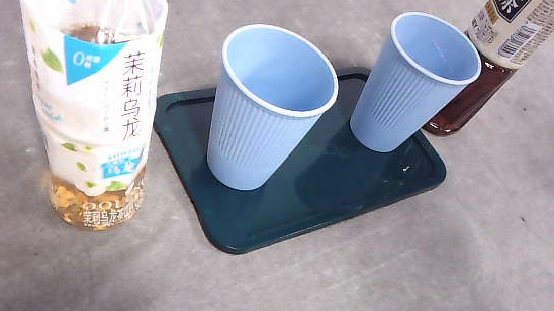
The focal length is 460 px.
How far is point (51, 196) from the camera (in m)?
0.319
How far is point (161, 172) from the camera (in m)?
0.370
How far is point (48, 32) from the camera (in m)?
0.191
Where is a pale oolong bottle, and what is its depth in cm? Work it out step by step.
Pixel: (95, 99)
Endpoints: (33, 104), (155, 104)
Apparent size = 155 - 33 = 122 px
Physical size ~ 6.1 cm
Distance from the camera = focal length * physical size / apparent size = 460 * 6.1 / 122 = 23.0 cm
